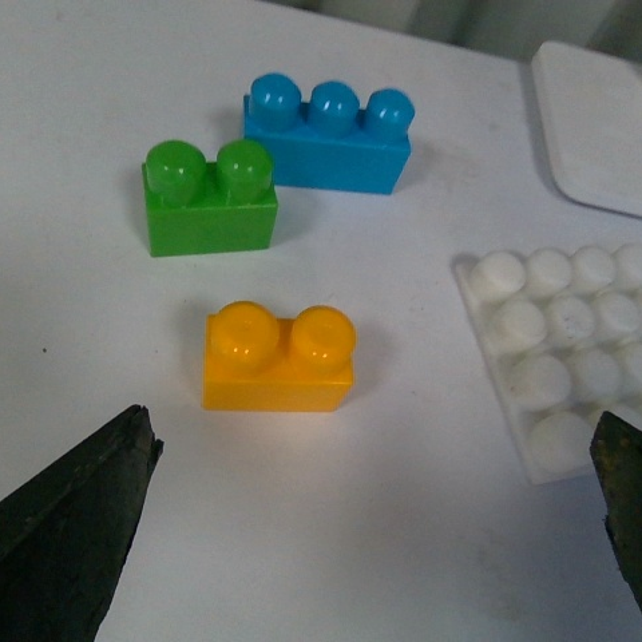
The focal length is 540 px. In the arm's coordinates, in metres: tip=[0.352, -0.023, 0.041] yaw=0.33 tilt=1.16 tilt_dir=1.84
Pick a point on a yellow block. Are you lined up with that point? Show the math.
Yellow block: pixel (280, 356)
Where the gripper would land, going straight down: (275, 588)
Error right in the picture ≈ -0.009 m
Error up in the picture ≈ 0.078 m
Picture right, in the arm's axes = (cos(yaw), sin(yaw)) = (cos(0.33), sin(0.33)) = (0.946, 0.324)
Picture up, in the arm's axes = (-sin(yaw), cos(yaw)) = (-0.324, 0.946)
Move = error right × picture right + error up × picture up = -0.009 × (0.946, 0.324) + 0.078 × (-0.324, 0.946) = (-0.034, 0.071) m
Goal = tip + move = (0.352, -0.023) + (-0.034, 0.071) = (0.318, 0.048) m
Length of the move = √((-0.034)² + 0.071²) = 0.079 m
Lined up (within 0.02 m)? 0.079 ≥ 0.02, so no
